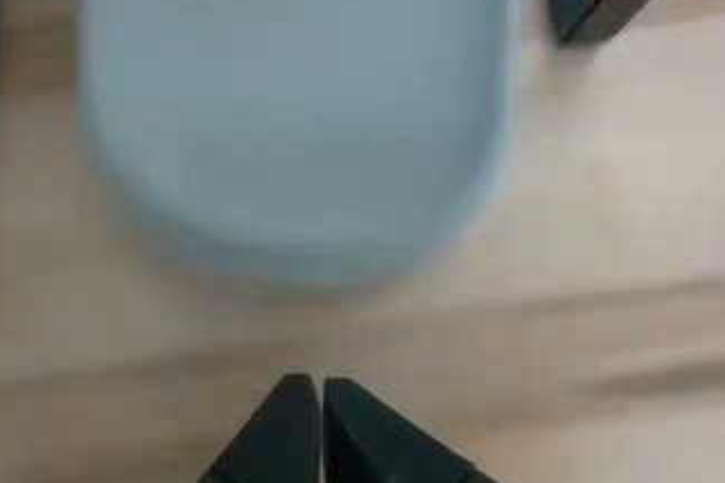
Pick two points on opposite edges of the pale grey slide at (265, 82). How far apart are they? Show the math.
Physical span ≈ 7.7 cm
Edges: (82, 82), (511, 82)
Span in pixels = 511 - 82 = 429 px
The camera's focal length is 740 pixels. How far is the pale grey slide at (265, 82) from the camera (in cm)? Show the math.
Depth = focal length · physical span / span in pixels = 740 · 7.7 / 429 = 13.3 cm
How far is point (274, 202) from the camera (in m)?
0.129
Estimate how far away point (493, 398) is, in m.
0.143
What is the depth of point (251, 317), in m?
0.145
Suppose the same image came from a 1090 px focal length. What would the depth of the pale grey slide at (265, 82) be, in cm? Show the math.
Depth = focal length · physical span / span in pixels = 1090 · 7.7 / 429 = 19.6 cm
